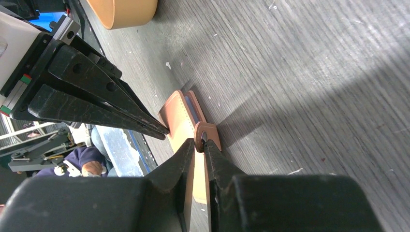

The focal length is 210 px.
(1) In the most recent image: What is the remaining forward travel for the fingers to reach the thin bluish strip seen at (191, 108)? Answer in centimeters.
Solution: Approximately 4.6 cm.
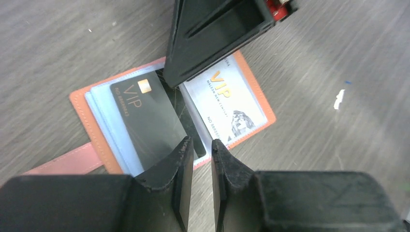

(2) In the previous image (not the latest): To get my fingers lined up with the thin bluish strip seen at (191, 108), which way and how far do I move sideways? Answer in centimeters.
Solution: Close to 0.6 cm to the left.
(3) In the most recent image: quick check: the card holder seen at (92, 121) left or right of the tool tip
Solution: Easy: left.
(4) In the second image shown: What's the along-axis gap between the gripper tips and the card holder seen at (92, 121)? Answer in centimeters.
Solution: Estimated 2.4 cm.
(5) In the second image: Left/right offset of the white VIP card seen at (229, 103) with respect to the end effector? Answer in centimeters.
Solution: It comes to 2.5 cm to the right.
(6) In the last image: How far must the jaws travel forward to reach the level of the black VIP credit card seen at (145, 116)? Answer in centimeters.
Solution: Looks like 3.0 cm.
